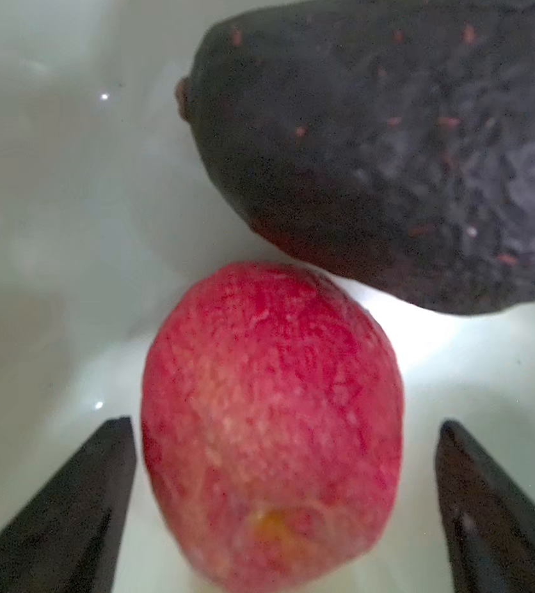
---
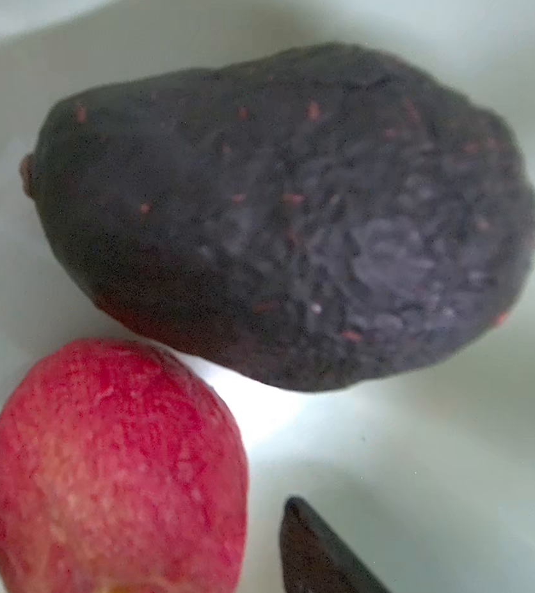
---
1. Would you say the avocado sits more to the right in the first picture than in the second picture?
yes
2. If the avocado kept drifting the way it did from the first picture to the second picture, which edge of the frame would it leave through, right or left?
left
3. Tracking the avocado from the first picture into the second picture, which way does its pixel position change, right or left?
left
